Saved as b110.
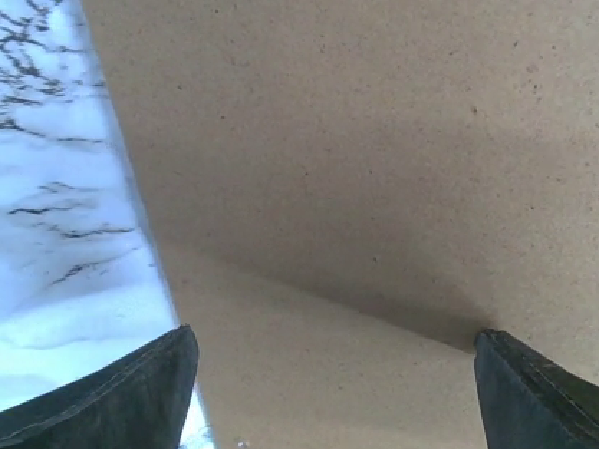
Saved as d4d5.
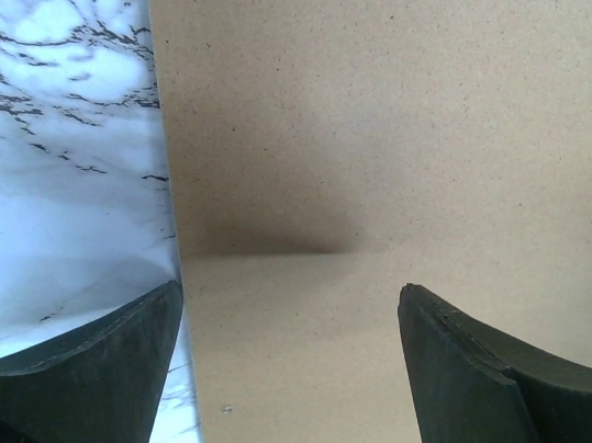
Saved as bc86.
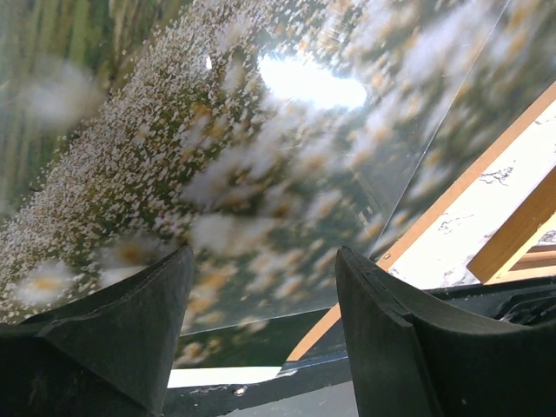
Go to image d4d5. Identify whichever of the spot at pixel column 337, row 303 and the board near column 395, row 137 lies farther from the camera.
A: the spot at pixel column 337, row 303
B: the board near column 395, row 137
A
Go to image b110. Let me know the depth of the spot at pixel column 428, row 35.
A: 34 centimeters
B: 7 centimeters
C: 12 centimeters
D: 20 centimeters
C
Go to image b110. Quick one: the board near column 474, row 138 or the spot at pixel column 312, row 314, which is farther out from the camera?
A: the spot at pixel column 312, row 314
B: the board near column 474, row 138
A
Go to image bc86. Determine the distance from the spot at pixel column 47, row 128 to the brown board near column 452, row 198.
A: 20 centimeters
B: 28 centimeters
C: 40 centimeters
A
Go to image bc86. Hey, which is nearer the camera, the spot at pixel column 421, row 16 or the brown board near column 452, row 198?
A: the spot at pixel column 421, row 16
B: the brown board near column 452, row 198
A
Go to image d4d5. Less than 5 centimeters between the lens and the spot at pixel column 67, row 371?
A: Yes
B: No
B
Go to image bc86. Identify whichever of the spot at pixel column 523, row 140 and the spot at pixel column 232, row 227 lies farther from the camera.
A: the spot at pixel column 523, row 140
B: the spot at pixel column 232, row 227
A
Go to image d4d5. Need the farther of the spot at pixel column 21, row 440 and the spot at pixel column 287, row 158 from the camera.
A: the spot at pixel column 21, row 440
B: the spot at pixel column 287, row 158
B
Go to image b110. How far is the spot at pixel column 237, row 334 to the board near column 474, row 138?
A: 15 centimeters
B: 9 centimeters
B
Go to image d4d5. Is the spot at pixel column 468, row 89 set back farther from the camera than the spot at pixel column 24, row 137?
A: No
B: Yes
B
